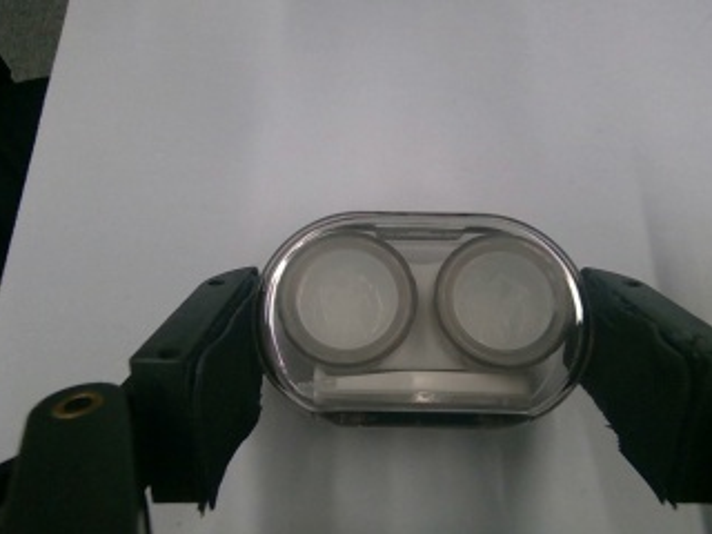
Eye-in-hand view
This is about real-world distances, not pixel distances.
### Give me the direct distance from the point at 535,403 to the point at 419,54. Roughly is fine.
11 cm

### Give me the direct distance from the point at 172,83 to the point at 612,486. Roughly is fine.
15 cm

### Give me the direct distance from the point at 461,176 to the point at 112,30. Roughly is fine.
11 cm

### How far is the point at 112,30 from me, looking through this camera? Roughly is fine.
14 cm

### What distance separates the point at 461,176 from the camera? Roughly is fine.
13 cm

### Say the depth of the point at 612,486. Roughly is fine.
10 cm

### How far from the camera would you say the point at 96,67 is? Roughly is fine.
14 cm

